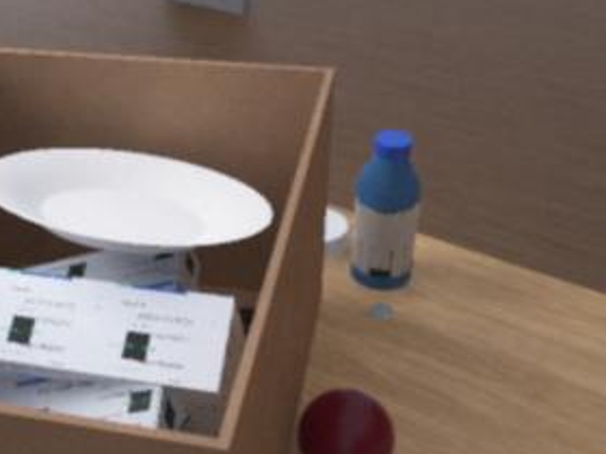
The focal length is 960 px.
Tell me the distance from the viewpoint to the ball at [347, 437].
Around 25.6 inches.
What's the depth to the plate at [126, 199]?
About 28.4 inches from the camera.
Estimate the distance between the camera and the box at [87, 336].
Estimated at 23.1 inches.
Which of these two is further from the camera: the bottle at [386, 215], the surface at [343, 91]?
The surface at [343, 91] is the more distant one.
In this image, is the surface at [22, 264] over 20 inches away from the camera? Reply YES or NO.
YES.
